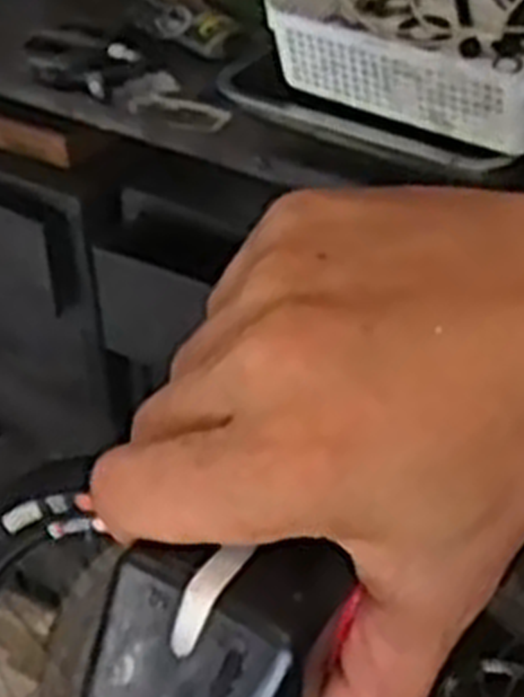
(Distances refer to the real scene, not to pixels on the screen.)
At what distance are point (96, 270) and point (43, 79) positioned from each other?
0.207 meters

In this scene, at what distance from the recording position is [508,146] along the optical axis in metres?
1.007

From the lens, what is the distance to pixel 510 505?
0.986ft

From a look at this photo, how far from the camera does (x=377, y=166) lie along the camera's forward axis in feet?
3.592

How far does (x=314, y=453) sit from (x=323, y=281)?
0.043 metres

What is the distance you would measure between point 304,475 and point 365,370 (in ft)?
0.086

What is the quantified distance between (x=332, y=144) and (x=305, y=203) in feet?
2.629

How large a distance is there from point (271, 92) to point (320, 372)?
2.806ft

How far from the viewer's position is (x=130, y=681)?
30.4 centimetres

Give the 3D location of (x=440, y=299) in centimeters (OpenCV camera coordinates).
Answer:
(4.1, -1.1, 29.3)

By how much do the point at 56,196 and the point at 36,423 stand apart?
38.7 centimetres

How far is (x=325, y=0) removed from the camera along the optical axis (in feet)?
3.589

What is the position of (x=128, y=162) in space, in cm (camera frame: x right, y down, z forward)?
(-14.0, -19.4, 134.4)

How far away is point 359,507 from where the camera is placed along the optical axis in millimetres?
288

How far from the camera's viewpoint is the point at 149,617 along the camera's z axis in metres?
0.303

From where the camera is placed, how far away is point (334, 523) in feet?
0.955

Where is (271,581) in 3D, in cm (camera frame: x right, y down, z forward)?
(0.2, 5.2, 30.1)

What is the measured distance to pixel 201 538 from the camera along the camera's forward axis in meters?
0.300
